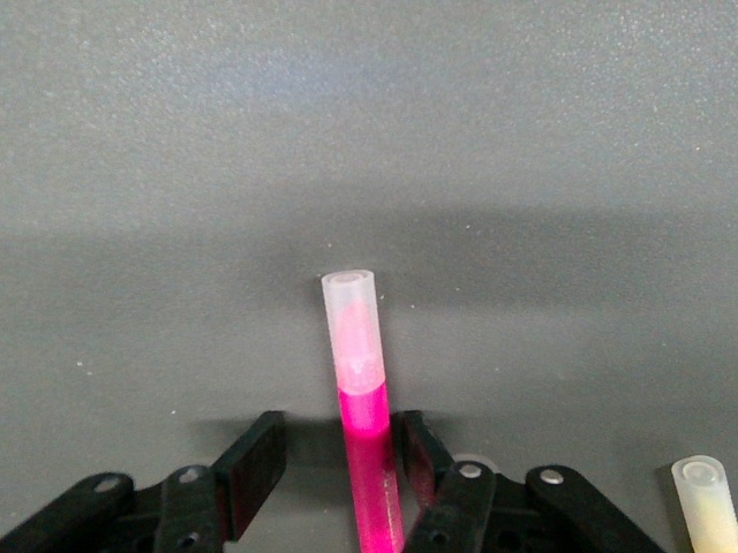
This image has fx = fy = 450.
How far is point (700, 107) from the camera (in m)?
0.13
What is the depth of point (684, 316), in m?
0.14
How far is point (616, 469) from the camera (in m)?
0.16
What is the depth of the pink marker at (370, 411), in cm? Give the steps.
Physical size ≈ 1.5 cm
Edges: (341, 415), (387, 410)
Apparent size = sqrt((387 - 341)^2 + (415 - 410)^2) = 46 px
Distance from the camera = focal length * physical size / apparent size = 450 * 1.5 / 46 = 14.7 cm
